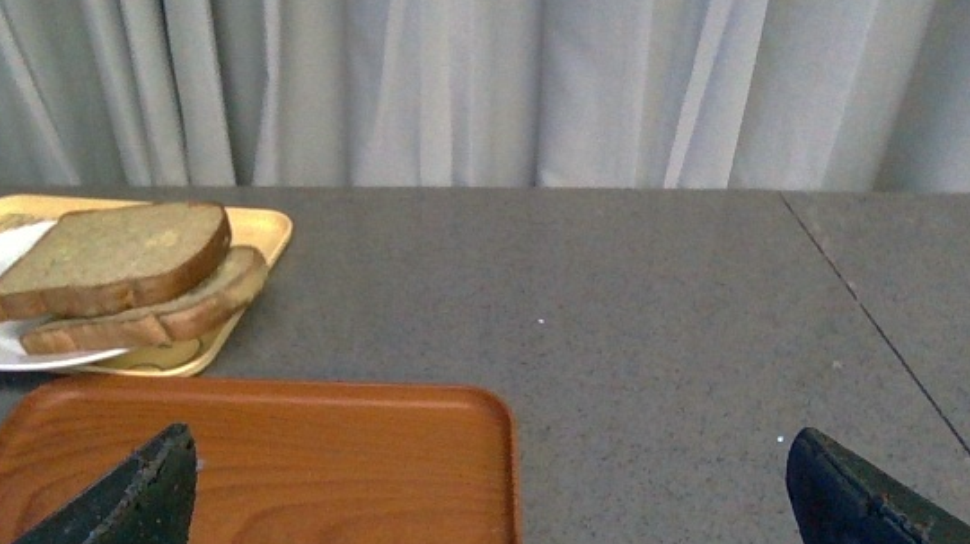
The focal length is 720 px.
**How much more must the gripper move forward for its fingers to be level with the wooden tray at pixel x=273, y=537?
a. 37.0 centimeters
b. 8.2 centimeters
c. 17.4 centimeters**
c. 17.4 centimeters

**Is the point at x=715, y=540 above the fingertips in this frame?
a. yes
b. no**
b. no

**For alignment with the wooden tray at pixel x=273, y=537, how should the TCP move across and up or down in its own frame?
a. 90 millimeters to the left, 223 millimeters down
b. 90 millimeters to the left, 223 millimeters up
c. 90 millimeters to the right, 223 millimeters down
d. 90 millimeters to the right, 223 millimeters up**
a. 90 millimeters to the left, 223 millimeters down

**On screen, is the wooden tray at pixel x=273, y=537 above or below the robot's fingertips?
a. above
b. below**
b. below

